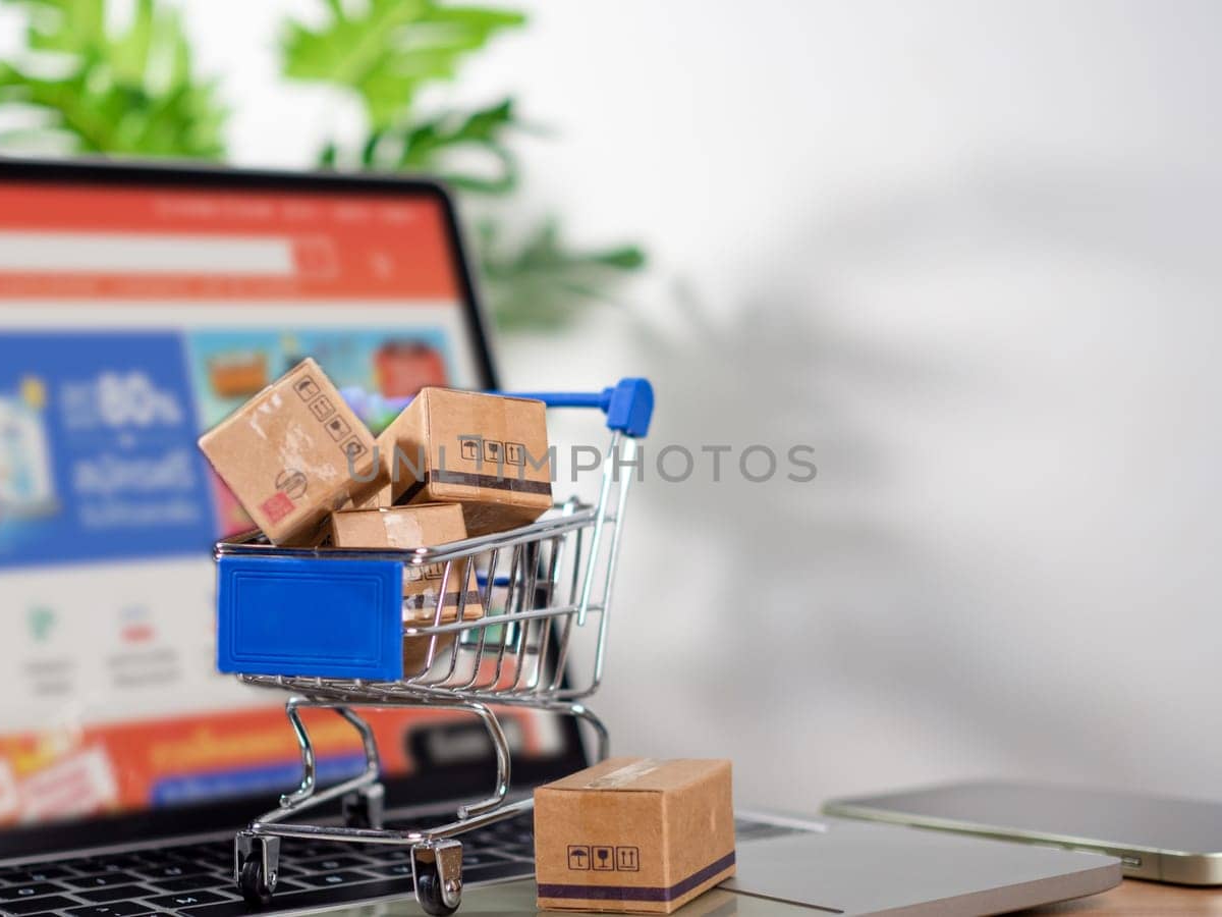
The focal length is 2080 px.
Could you tell me the width of the cardboard box at (634, 834)? Answer in cm. Return JSON.

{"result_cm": 4.3}

How much is the distance from the blue cart basket panel at (310, 617) to the smartphone at (1131, 827)? Answer in cm. Return JSON.

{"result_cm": 21.9}

The smartphone vs the blue cart basket panel, which is nearer the lens? Return JSON.

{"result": "blue cart basket panel"}

